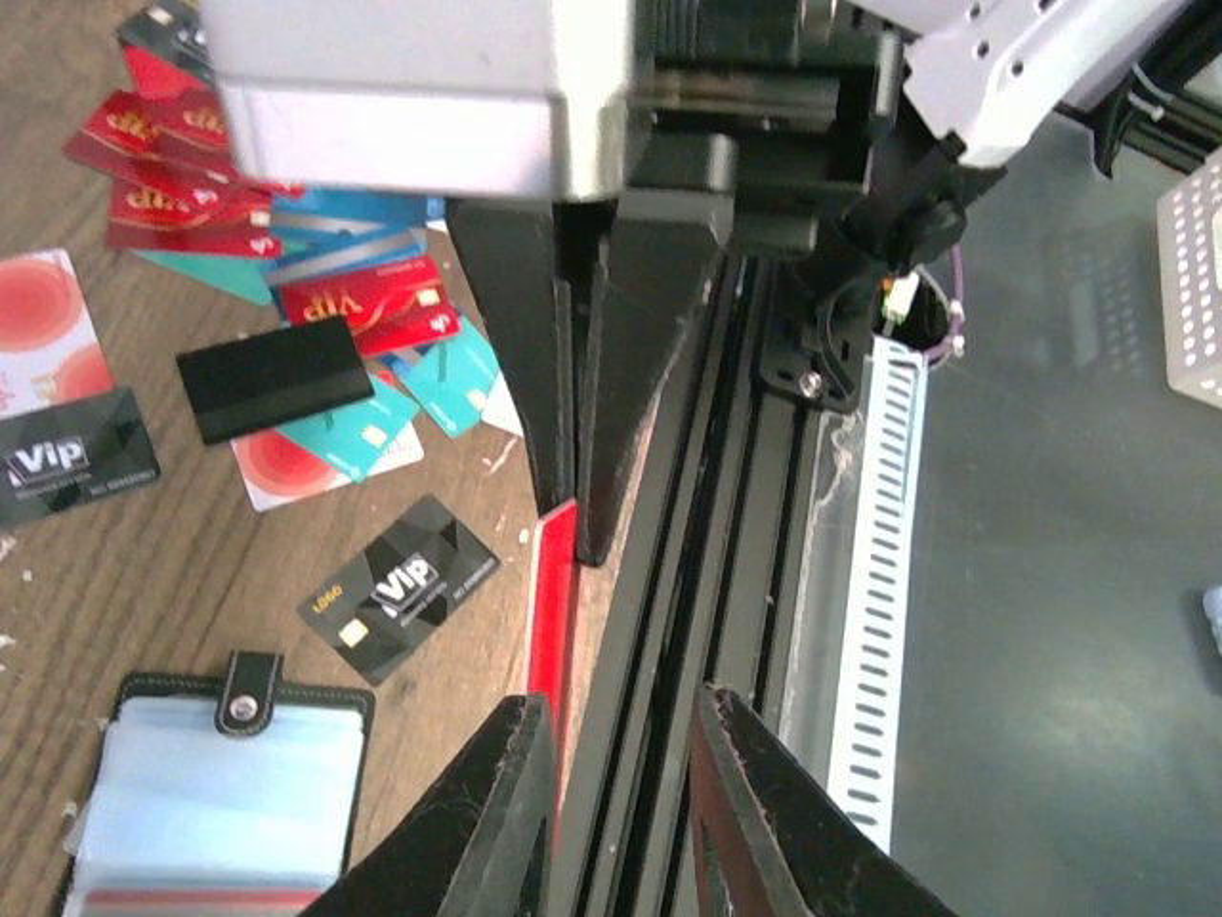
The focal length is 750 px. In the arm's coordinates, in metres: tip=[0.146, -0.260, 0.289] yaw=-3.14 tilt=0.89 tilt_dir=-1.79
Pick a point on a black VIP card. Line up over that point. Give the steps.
Black VIP card: at (405, 583)
Where the gripper would land: (467, 783)
Error right in the picture ≈ -0.037 m
Error up in the picture ≈ 0.091 m
Picture right, in the arm's axes = (cos(yaw), sin(yaw)) = (cos(-3.14), sin(-3.14)) = (-1.000, -0.002)
Picture up, in the arm's axes = (-sin(yaw), cos(yaw)) = (0.002, -1.000)
Move = error right × picture right + error up × picture up = -0.037 × (-1.000, -0.002) + 0.091 × (0.002, -1.000) = (0.037, -0.091) m
Goal = tip + move = (0.146, -0.260) + (0.037, -0.091) = (0.183, -0.351) m
Length of the move = √(0.037² + (-0.091)²) = 0.098 m
Lined up already (within 0.02 m)? 0.098 ≥ 0.02, so no
